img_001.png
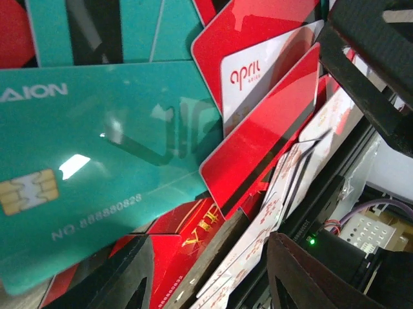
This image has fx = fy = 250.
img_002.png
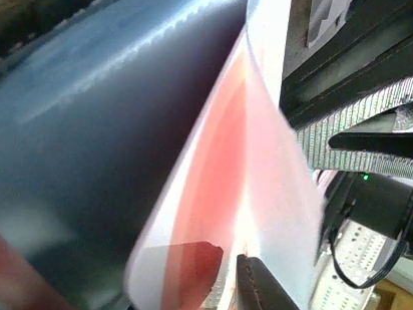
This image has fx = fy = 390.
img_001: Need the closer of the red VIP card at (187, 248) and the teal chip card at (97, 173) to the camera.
the teal chip card
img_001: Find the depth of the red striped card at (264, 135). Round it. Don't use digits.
twelve centimetres
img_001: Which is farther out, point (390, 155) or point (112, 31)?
point (390, 155)
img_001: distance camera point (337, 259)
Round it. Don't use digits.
twenty-six centimetres
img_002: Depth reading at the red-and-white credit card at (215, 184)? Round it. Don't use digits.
eight centimetres
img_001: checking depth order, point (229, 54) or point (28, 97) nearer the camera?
point (28, 97)
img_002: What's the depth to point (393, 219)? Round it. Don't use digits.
forty-one centimetres
